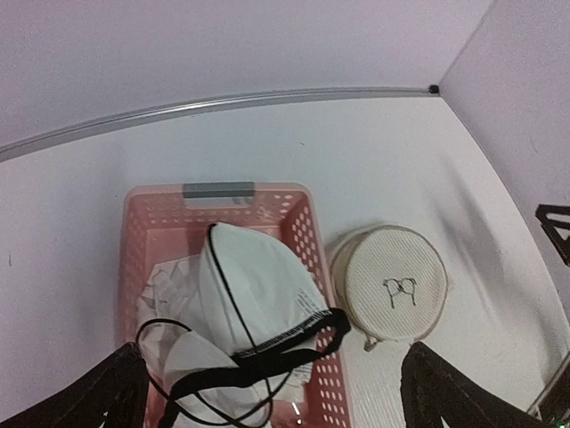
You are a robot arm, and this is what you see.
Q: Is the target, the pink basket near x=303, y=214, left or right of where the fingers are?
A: right
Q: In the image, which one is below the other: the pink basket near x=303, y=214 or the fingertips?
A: the fingertips
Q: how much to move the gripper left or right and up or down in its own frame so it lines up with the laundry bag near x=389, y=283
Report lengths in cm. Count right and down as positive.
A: +14.3, +15.3
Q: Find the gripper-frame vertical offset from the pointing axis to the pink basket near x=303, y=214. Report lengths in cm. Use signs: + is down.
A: +7.0
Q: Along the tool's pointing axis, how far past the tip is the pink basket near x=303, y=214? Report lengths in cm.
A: 25.7
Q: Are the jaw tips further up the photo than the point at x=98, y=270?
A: no
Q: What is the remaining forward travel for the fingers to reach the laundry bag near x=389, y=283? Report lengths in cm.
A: 22.4
